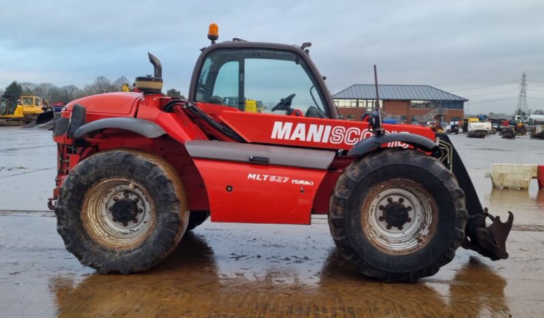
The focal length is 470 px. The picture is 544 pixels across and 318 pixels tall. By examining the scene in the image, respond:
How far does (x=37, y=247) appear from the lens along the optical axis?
5.40m

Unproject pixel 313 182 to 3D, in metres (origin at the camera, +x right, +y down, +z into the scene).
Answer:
(0.39, 0.22, 4.39)

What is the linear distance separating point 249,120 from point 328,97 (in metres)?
0.90

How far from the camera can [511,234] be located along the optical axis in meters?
6.32

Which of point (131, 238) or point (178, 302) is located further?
point (131, 238)

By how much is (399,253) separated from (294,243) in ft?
5.58

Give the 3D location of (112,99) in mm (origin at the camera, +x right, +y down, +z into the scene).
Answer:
(-1666, -617, 4938)

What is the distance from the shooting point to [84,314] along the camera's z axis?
3648 millimetres

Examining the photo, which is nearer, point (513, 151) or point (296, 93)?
point (296, 93)

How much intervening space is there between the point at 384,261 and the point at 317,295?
2.34 ft

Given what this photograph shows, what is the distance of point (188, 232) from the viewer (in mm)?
6211

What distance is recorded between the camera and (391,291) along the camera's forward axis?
4.18 m

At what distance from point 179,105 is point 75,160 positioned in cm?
128

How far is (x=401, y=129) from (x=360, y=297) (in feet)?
5.83

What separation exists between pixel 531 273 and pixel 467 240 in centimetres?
68

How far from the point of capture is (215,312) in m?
3.69

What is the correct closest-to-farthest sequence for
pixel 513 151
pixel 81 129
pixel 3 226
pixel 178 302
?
pixel 178 302 → pixel 81 129 → pixel 3 226 → pixel 513 151

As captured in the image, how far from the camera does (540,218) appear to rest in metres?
7.41

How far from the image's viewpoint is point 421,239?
171 inches

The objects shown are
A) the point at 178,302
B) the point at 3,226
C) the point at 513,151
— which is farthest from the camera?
the point at 513,151

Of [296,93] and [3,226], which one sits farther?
[3,226]

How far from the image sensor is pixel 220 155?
447 cm

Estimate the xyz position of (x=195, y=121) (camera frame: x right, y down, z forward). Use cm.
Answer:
(-79, -39, 492)
